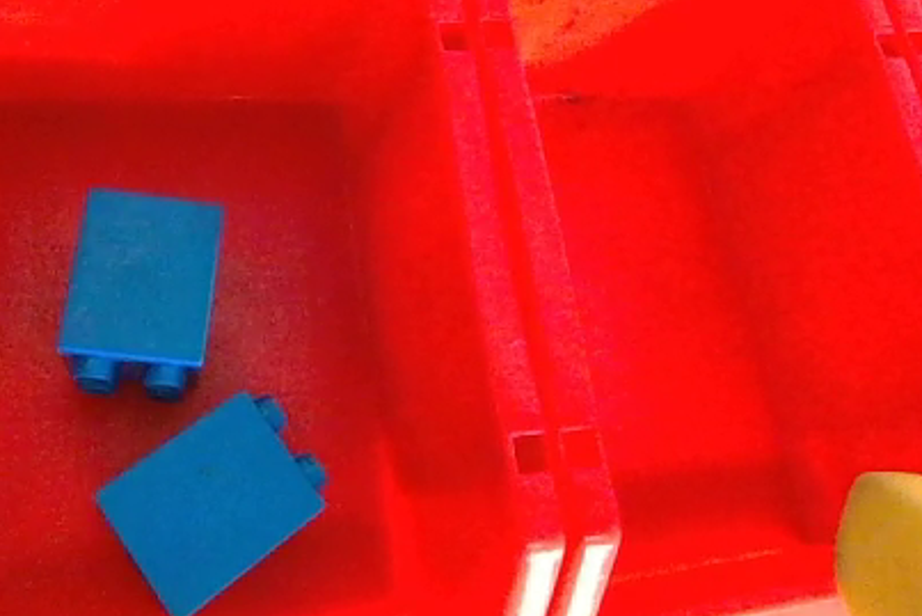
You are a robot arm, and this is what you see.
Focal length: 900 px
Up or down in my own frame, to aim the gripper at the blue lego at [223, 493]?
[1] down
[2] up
1
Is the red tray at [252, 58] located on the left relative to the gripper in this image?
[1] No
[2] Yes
2
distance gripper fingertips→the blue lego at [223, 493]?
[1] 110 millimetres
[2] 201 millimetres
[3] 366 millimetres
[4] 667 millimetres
1
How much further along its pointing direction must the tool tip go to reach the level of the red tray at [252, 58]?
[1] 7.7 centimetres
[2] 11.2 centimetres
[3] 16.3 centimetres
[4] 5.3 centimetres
3
